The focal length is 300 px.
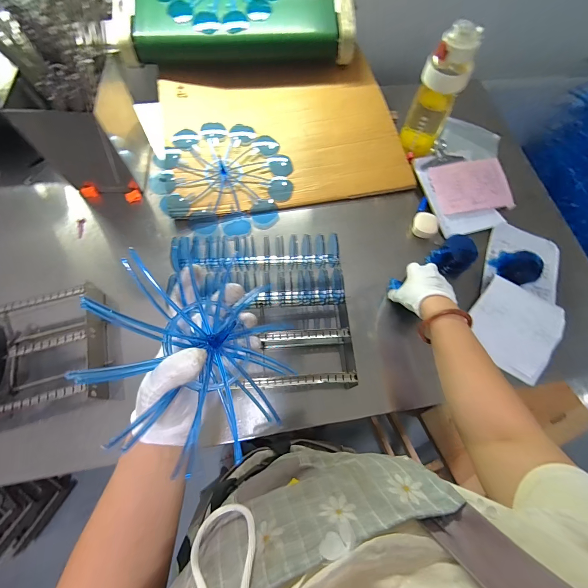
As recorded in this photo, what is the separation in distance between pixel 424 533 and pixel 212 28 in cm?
104.4

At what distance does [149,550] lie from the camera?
0.880ft

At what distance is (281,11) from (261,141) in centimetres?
35.4

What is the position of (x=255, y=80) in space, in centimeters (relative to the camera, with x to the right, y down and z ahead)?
(-11.2, -62.3, 86.2)

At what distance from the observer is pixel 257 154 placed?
736 mm

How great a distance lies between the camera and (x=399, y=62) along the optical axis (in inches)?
37.90

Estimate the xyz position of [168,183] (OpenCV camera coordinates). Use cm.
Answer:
(-29.4, -25.9, 69.1)

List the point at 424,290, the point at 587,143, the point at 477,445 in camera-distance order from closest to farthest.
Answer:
the point at 477,445, the point at 424,290, the point at 587,143

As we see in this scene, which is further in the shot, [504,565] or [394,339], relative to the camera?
[394,339]

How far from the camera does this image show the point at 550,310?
0.574 m

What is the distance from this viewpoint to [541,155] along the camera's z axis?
3.240 feet

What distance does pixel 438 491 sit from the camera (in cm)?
22.0

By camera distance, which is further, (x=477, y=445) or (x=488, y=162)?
(x=488, y=162)

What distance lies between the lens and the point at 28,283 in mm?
712

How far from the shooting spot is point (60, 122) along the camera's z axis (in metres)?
0.551

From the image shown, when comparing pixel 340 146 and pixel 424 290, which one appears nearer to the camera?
pixel 424 290

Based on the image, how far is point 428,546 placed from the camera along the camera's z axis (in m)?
0.190

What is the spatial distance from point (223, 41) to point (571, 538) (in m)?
1.053

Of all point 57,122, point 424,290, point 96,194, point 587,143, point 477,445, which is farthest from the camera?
point 587,143

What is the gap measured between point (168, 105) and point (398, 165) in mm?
605

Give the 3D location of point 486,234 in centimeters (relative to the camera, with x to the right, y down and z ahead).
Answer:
(44.2, -13.8, 67.7)

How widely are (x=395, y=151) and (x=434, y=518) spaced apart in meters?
0.748

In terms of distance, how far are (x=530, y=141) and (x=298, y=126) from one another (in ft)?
2.796
